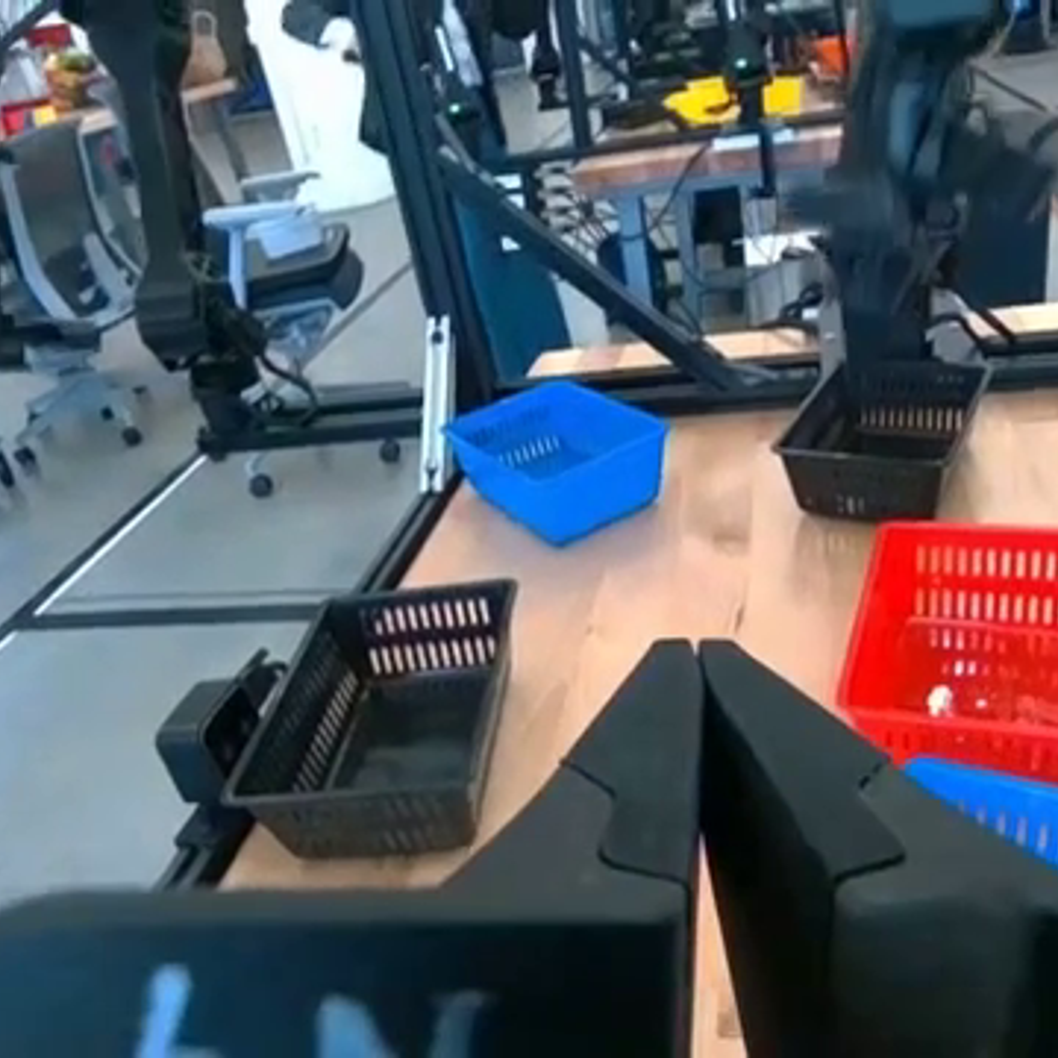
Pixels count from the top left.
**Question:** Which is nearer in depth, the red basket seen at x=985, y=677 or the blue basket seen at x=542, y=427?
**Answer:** red basket

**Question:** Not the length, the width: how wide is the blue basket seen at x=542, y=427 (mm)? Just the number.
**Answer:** 129

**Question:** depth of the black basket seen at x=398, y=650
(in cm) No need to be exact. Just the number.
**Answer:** 52

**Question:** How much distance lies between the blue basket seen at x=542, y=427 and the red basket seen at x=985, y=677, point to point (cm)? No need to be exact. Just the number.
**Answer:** 39

